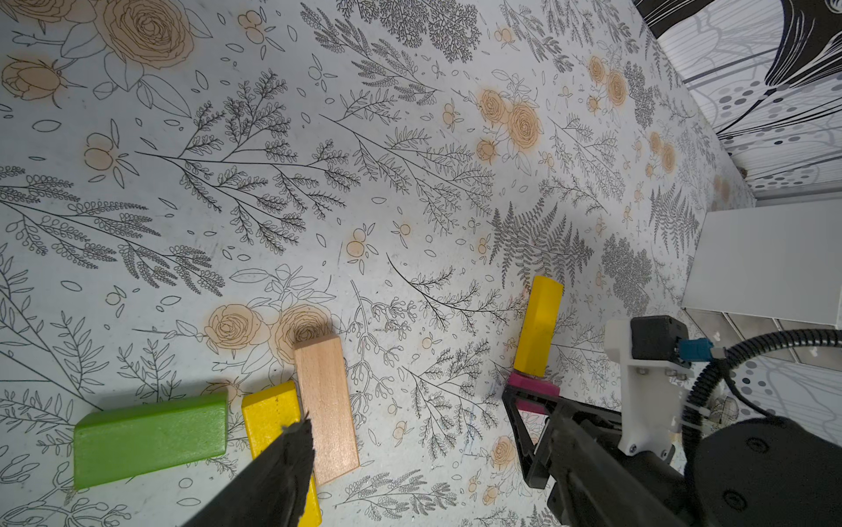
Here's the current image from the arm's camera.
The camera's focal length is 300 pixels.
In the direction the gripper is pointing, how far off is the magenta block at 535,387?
Roughly 14.2 centimeters ahead of the tips.
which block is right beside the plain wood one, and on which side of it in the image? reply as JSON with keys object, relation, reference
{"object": "yellow block", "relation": "next to, on the left", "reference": "plain wood block"}
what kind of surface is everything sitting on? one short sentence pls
A white surface printed with leafy sprigs and orange-tan flowers.
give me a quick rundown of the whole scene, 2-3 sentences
A few colored and plain wood blocks lie on a white floral-patterned surface, mostly toward the lower part of the view. The black fingers of the camera's own gripper show at the bottom edge, and another black gripper with a white bracket and a ribbed black cable reaches in from the right. A plain white boxy object and some black-and-white patterned material are at the right side.
